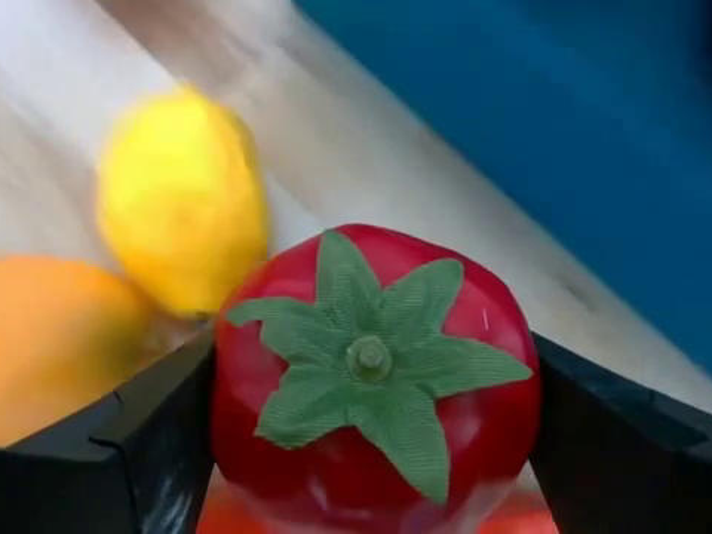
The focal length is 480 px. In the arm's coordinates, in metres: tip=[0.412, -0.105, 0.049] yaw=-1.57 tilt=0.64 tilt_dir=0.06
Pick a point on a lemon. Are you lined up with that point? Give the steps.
Lemon: pixel (181, 193)
Where the gripper would land if it went straight down: (368, 354)
Offset right in the picture: about -0.049 m
Offset up in the picture: about 0.044 m
Picture right, in the arm's axes = (cos(yaw), sin(yaw)) = (cos(-1.57), sin(-1.57)) = (0.001, -1.000)
Picture up, in the arm's axes = (-sin(yaw), cos(yaw)) = (1.000, 0.001)
Move = offset right * picture right + offset up * picture up = -0.049 * (0.001, -1.000) + 0.044 * (1.000, 0.001) = (0.044, 0.049) m
Target = tip + move = (0.412, -0.105) + (0.044, 0.049) = (0.456, -0.056) m
Distance to move = sqrt(0.044^2 + 0.049^2) = 0.066 m
Lined up (within 0.02 m)? 0.066 >= 0.02, so no
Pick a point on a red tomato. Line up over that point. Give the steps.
Red tomato: pixel (322, 481)
Where the gripper would land if it went straight down: (368, 354)
Offset right in the picture: about -0.009 m
Offset up in the picture: about -0.023 m
Picture right, in the arm's axes = (cos(yaw), sin(yaw)) = (cos(-1.57), sin(-1.57)) = (0.001, -1.000)
Picture up, in the arm's axes = (-sin(yaw), cos(yaw)) = (1.000, 0.001)
Move = offset right * picture right + offset up * picture up = -0.009 * (0.001, -1.000) + (-0.023) * (1.000, 0.001) = (-0.023, 0.009) m
Target = tip + move = (0.412, -0.105) + (-0.023, 0.009) = (0.389, -0.096) m
Distance to move = sqrt((-0.023)^2 + 0.009^2) = 0.025 m
Lined up before the move (within 0.02 m)? 0.025 >= 0.02, so no
